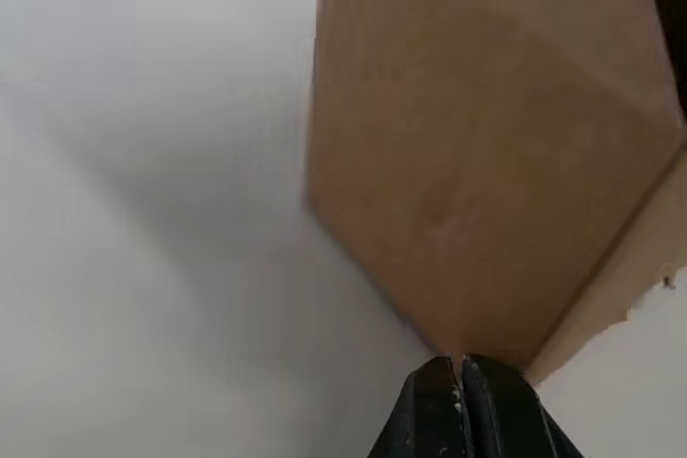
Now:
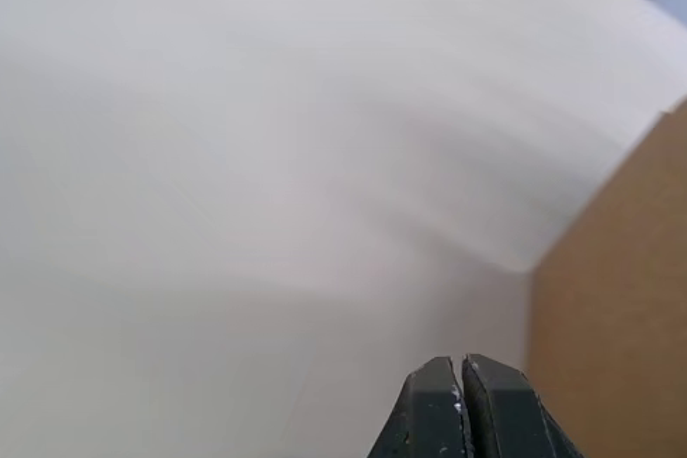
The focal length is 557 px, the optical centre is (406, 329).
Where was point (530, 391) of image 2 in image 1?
on the gripper
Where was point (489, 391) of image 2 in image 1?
on the gripper
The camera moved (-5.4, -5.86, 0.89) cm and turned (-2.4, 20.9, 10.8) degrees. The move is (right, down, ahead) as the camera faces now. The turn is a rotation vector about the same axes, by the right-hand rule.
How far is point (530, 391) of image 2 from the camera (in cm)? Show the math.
Same point in image 1: it moves with the camera, so can't triangulate
Estimated depth ≈ 7.4 cm
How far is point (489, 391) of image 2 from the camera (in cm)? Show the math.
Same point in image 1: it moves with the camera, so can't triangulate
Estimated depth ≈ 7.4 cm
